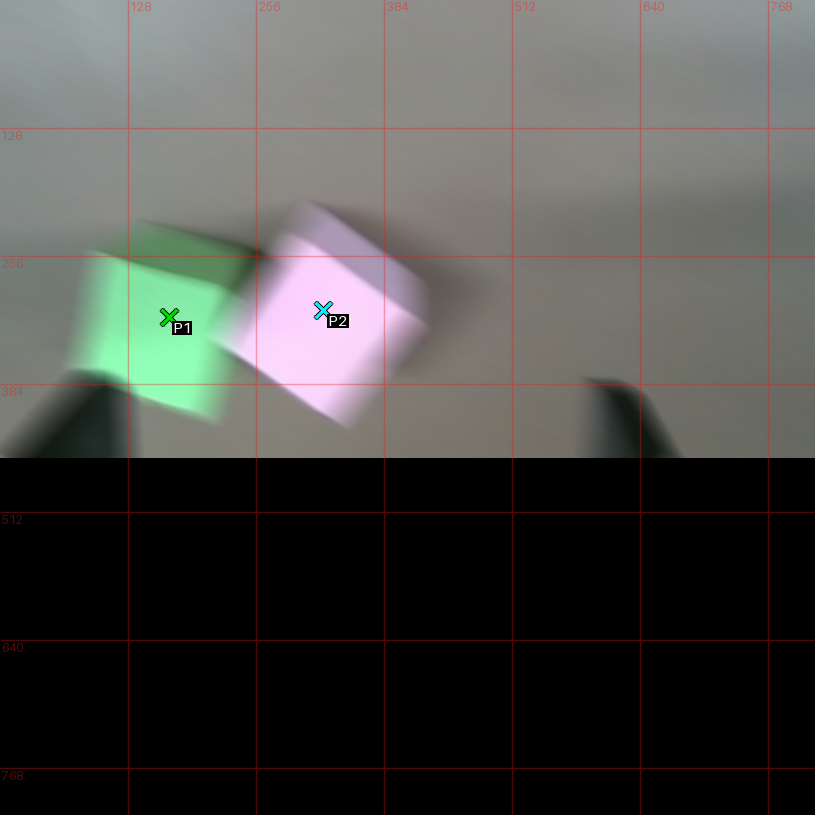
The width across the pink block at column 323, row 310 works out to 6.0 centimeters.
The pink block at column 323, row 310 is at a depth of 34.1 centimeters.
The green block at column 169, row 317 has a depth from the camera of 34.7 centimeters.
